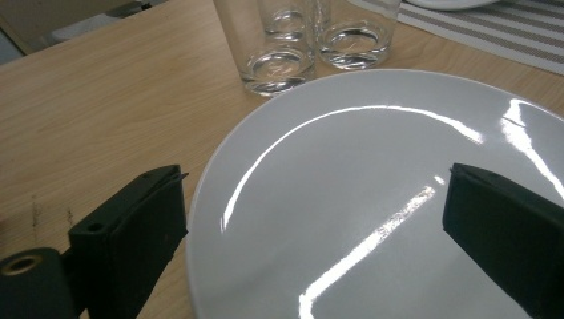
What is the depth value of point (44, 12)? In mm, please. 1118 millimetres
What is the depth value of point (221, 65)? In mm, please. 276 millimetres
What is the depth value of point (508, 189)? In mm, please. 74 millimetres
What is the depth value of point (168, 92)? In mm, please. 259 millimetres
